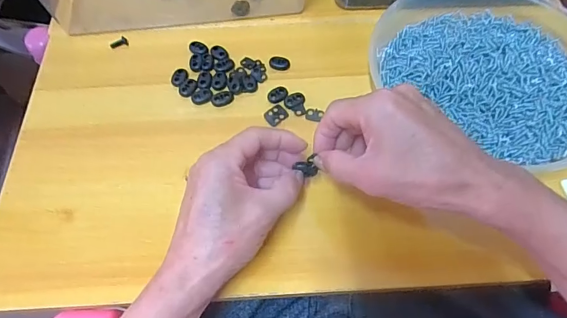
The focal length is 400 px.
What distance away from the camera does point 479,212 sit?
0.836 feet

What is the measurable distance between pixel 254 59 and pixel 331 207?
0.187 m

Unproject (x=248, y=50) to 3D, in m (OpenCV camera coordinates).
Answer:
(-0.039, -0.119, 0.440)

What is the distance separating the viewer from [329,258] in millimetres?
332

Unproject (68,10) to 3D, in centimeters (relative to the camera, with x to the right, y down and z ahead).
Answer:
(-24.8, -17.2, 46.8)

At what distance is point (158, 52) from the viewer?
437mm

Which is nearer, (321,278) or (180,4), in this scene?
(321,278)

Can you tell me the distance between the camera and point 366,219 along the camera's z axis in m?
0.345

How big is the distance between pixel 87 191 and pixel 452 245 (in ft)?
1.056

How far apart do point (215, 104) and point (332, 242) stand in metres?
0.181

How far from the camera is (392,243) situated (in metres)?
0.340

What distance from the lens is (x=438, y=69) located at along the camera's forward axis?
38.8 centimetres

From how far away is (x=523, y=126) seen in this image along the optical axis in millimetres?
360

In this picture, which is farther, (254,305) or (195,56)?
(195,56)

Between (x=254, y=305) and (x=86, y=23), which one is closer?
(x=254, y=305)

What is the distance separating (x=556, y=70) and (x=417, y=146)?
0.223 metres

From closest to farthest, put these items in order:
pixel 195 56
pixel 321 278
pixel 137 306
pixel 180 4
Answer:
pixel 137 306 < pixel 321 278 < pixel 195 56 < pixel 180 4

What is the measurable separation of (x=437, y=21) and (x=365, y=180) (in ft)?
0.880

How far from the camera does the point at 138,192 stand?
0.365 m

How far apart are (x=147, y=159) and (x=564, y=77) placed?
399mm

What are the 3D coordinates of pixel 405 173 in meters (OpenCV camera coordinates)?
(0.080, 0.009, 0.263)

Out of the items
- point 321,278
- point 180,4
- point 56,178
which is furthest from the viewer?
point 180,4

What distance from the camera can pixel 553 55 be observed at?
397 mm
